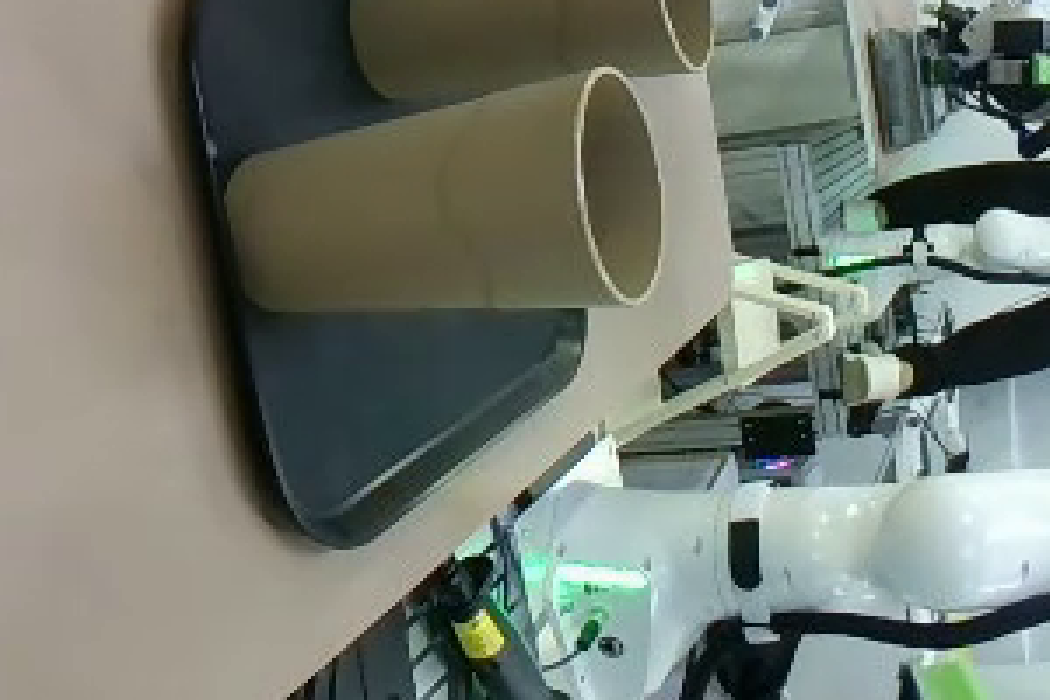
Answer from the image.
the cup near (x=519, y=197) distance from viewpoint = 0.414 m.
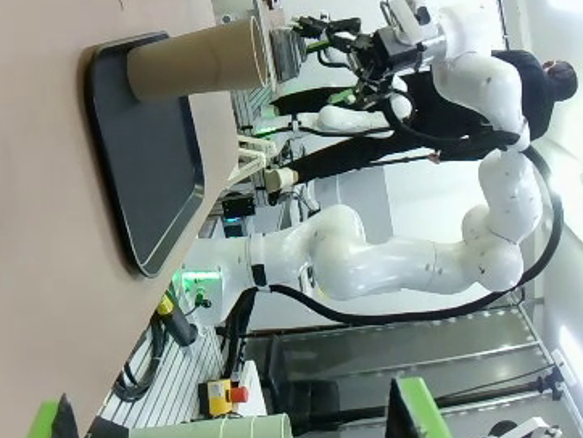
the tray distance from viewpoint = 0.761 m.
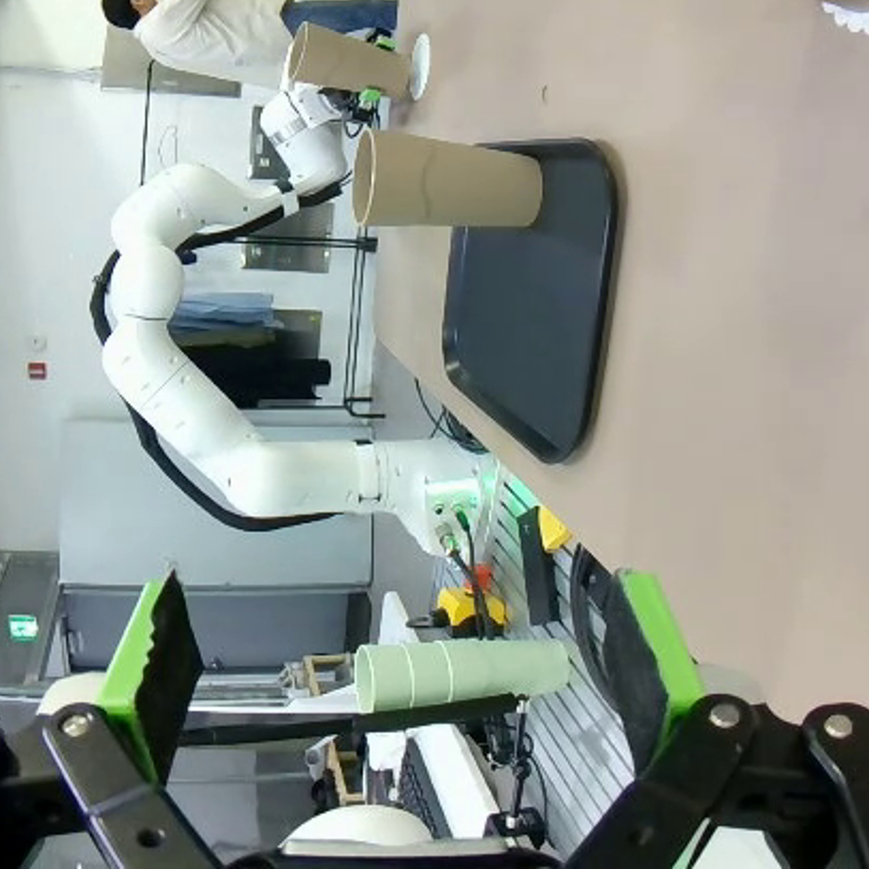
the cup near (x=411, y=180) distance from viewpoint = 0.624 m.
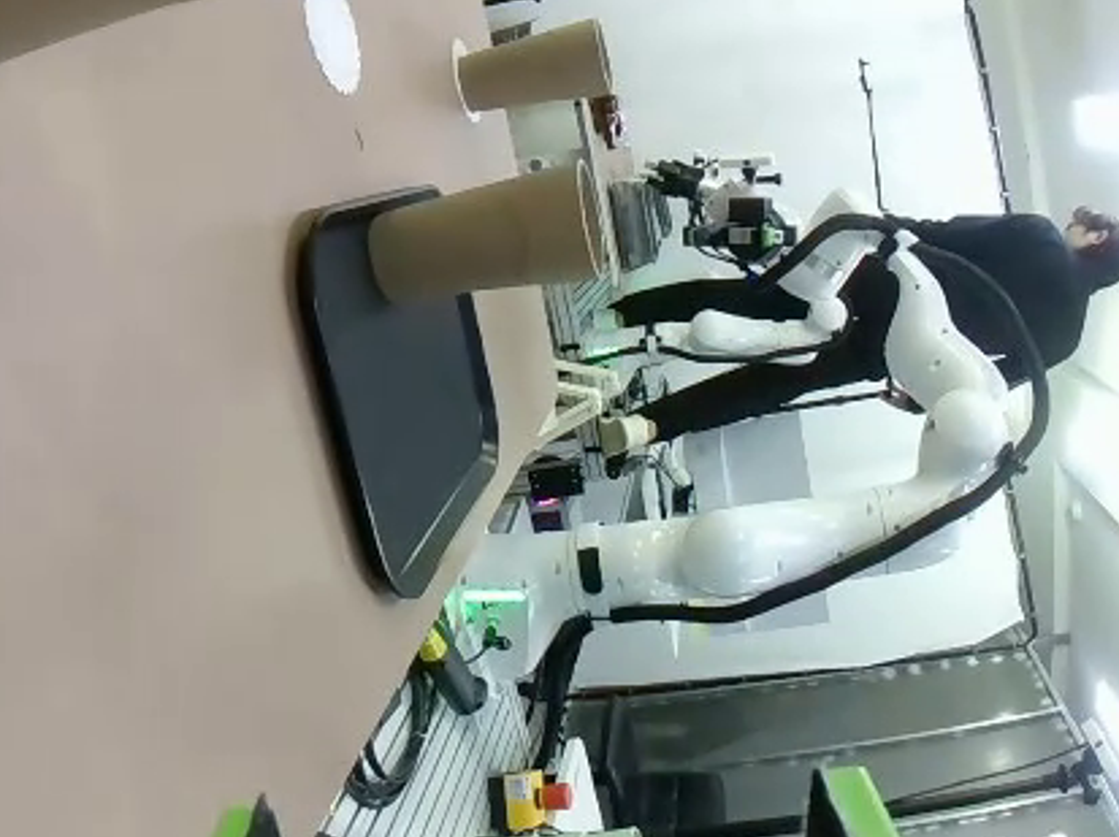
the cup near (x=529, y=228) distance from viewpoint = 0.625 m.
